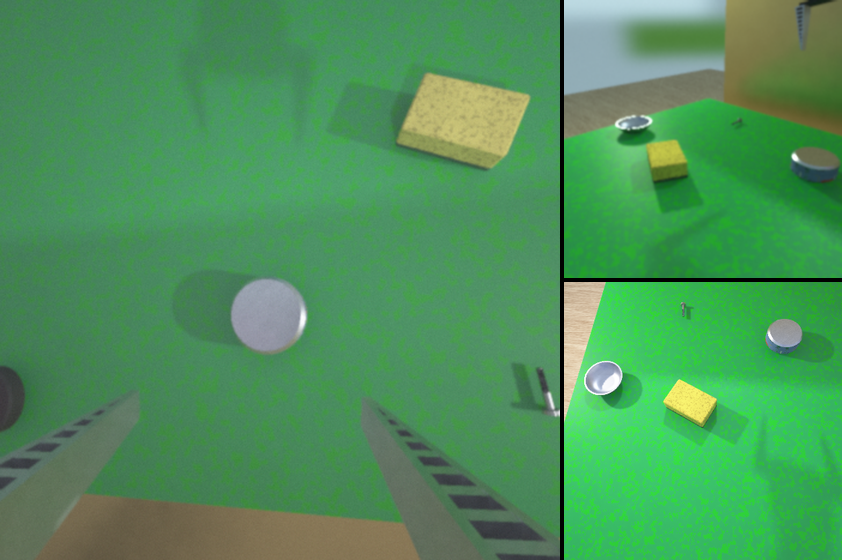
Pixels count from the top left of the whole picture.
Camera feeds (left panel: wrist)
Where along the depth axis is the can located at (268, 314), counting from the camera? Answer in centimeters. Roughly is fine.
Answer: 32 cm
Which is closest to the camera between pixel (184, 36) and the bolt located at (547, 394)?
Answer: The bolt located at (547, 394)
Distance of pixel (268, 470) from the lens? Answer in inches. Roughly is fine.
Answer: 13 in
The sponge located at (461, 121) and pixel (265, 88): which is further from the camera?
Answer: Pixel (265, 88)
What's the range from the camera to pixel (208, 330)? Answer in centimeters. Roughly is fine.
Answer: 37 cm
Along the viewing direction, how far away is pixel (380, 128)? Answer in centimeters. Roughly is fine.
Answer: 36 cm
